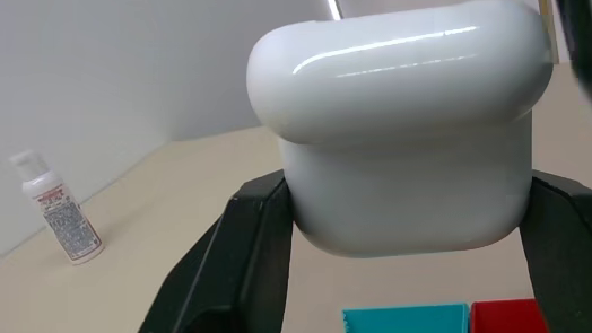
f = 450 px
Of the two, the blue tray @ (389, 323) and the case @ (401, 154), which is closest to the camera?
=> The case is nearer.
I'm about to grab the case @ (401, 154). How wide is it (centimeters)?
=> Best guess: 4.6 centimeters.
